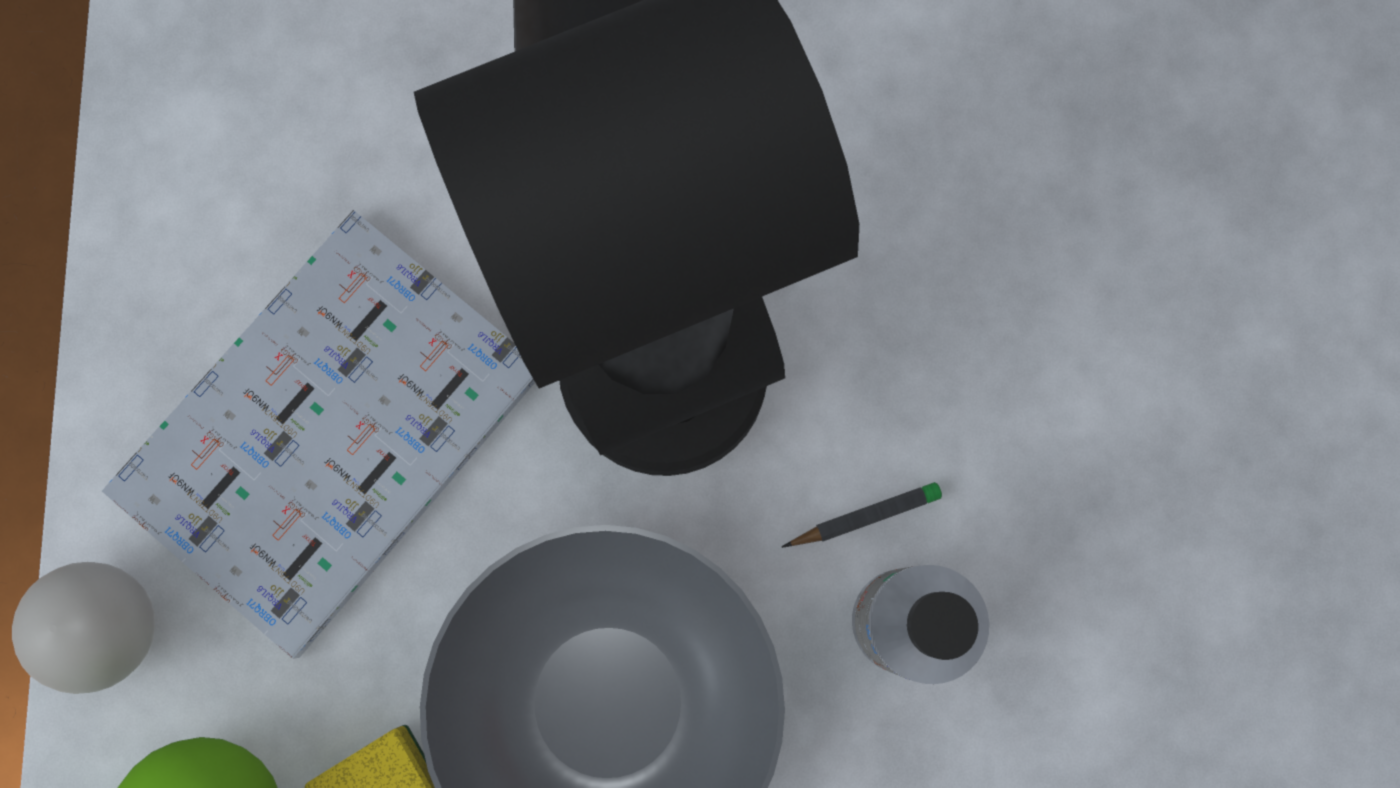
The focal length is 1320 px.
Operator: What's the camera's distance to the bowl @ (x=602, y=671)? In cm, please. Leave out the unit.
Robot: 70.4
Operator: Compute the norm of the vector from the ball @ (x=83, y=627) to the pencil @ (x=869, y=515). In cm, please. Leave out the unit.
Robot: 40.1
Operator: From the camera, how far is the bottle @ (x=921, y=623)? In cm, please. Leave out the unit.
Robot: 58.8
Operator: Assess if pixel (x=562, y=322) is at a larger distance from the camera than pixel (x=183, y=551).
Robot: No.
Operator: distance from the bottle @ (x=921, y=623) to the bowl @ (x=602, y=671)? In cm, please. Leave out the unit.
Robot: 19.5
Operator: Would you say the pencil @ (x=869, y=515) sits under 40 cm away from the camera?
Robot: No.
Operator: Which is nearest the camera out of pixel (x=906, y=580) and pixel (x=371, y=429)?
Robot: pixel (x=906, y=580)
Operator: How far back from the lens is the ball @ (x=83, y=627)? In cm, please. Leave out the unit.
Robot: 64.9
